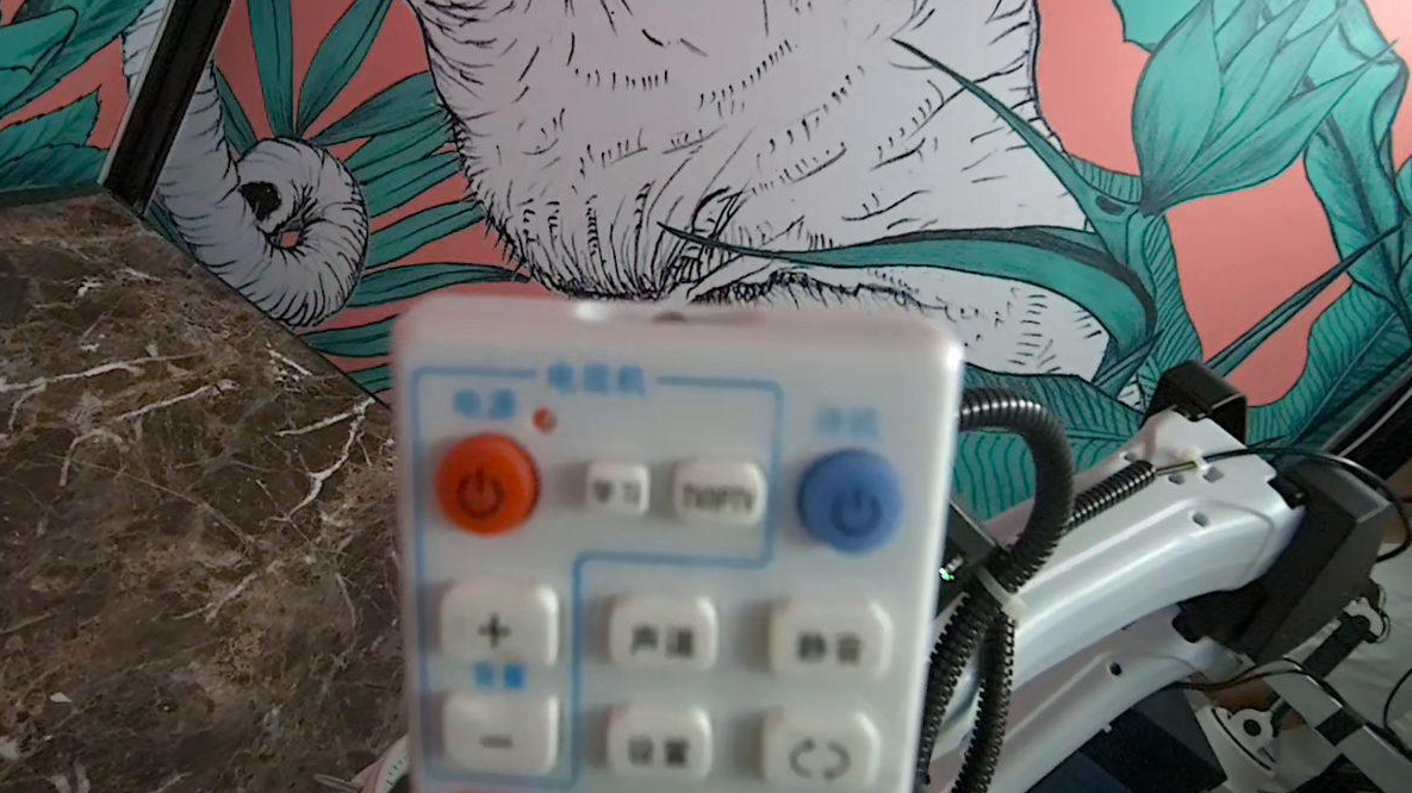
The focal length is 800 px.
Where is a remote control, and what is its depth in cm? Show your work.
Pixel: (676, 479)
Edge pixels: (408, 693), (921, 693)
Size in the image = 921 - 408 = 513 px
True size ≈ 4.5 cm
Depth = focal length * true size / size in the image = 800 * 4.5 / 513 = 7.0 cm
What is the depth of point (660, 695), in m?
0.071
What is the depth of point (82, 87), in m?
0.687
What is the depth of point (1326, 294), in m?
0.640
